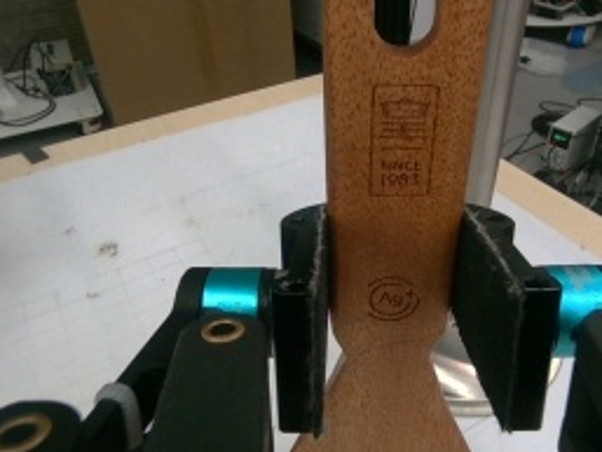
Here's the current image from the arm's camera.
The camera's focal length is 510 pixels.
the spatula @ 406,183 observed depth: 3 inches.
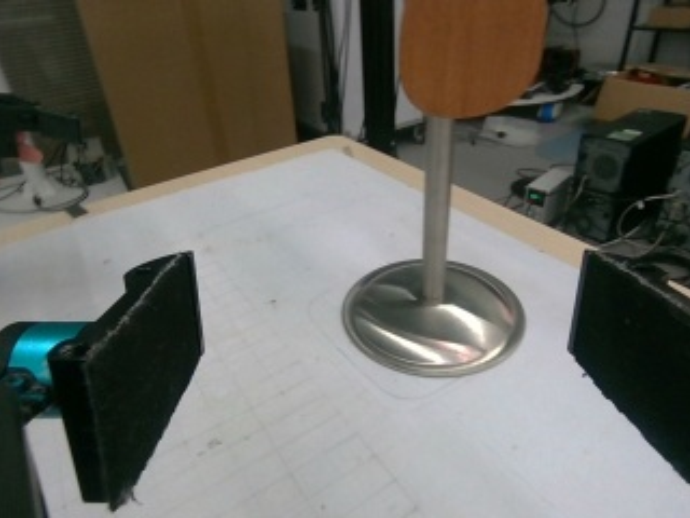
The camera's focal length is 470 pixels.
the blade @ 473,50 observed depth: 9 inches.
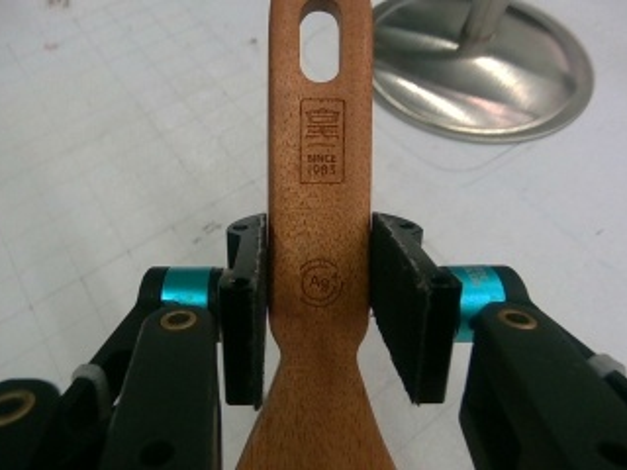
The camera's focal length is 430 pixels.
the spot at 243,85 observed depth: 10 inches.
